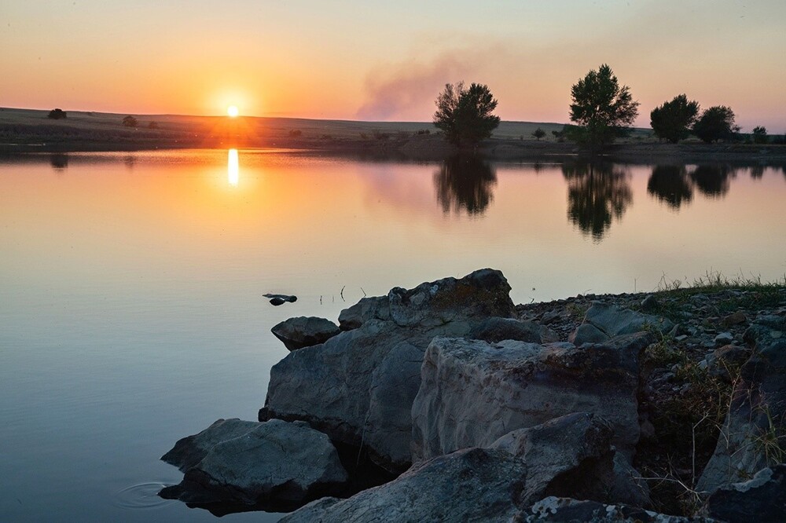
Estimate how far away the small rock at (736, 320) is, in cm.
824.2
